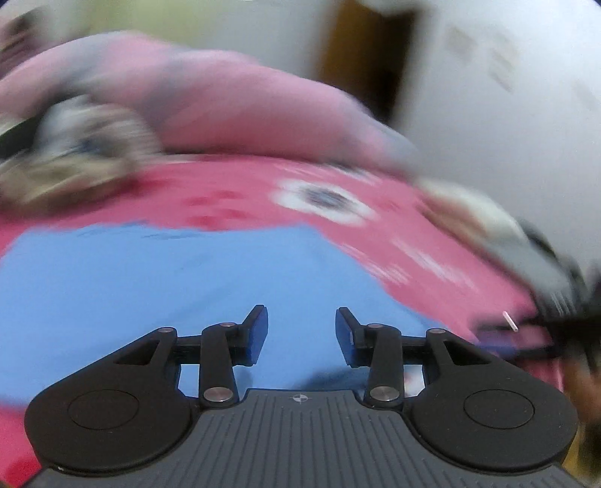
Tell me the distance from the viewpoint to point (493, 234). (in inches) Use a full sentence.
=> The camera is separated from point (493, 234) by 22.5 in.
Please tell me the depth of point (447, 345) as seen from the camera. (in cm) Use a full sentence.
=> The camera sees point (447, 345) at a depth of 8.4 cm.
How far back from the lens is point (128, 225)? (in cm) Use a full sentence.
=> Point (128, 225) lies at roughly 34.4 cm from the camera.
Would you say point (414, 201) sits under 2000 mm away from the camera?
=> yes
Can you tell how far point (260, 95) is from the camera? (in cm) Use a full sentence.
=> Along the camera's viewing axis, point (260, 95) is 68.8 cm out.
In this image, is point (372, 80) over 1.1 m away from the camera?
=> yes
